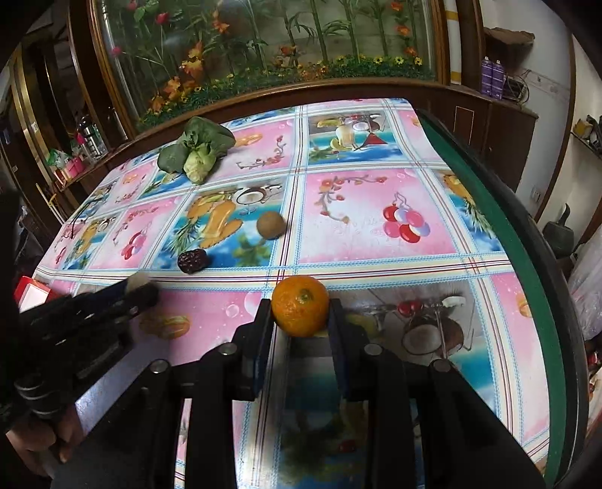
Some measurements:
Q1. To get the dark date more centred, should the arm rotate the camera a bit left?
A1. Yes

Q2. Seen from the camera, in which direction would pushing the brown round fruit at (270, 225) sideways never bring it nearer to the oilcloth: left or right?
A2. Left

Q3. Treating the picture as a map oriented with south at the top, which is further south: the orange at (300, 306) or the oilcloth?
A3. The oilcloth

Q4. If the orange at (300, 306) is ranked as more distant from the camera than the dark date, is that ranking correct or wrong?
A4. Wrong

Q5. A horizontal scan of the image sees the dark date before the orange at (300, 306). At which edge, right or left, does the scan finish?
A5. Right

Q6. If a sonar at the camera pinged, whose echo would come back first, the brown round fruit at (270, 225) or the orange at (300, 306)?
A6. The orange

